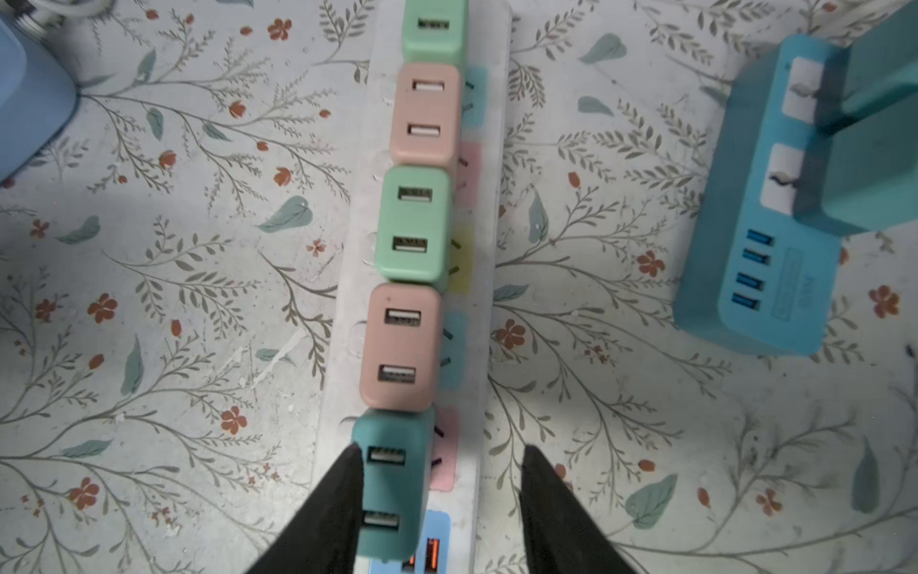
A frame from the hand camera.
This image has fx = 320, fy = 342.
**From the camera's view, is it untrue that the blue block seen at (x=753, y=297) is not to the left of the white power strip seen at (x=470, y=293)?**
No.

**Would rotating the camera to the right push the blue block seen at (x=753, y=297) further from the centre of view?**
No.

